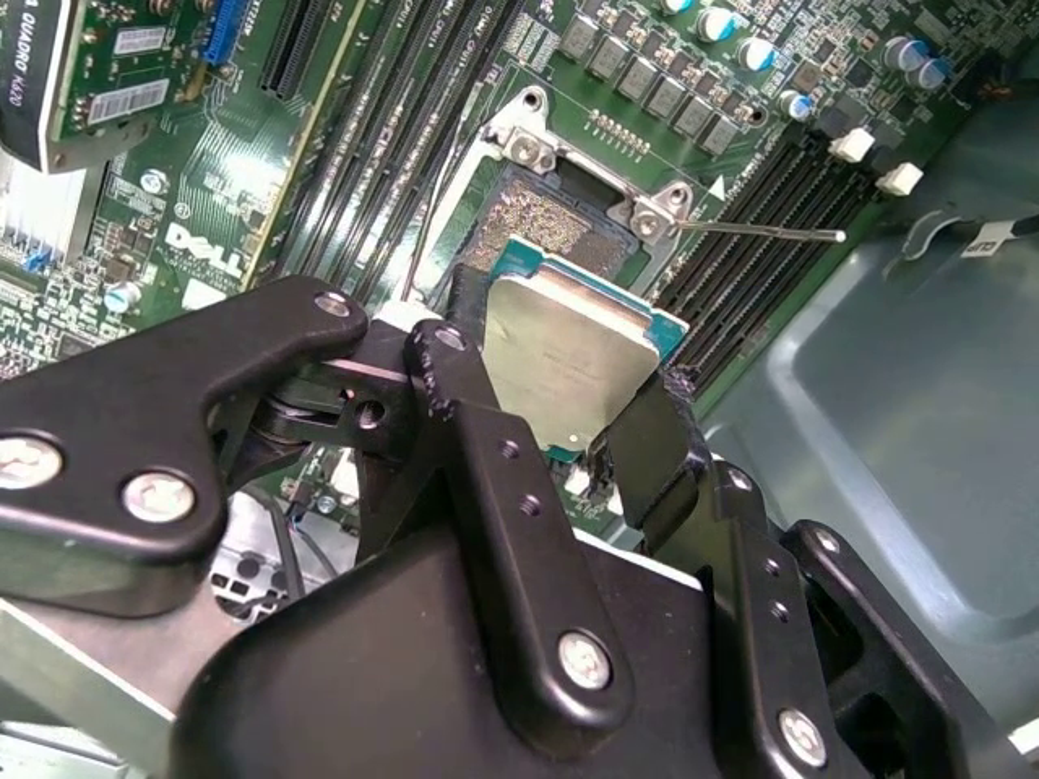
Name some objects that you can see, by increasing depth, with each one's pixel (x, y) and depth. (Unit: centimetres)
black memory slot: [288, 31], 17.7 cm
black memory slot: [299, 55], 18.0 cm
white plastic connector: [854, 146], 18.3 cm
white plastic connector: [901, 180], 18.8 cm
black memory slot: [401, 81], 19.1 cm
black memory slot: [427, 127], 19.8 cm
green computer motherboard: [715, 163], 20.4 cm
black memory slot: [815, 203], 20.7 cm
blue connector: [39, 260], 21.6 cm
white plastic connector: [578, 482], 24.9 cm

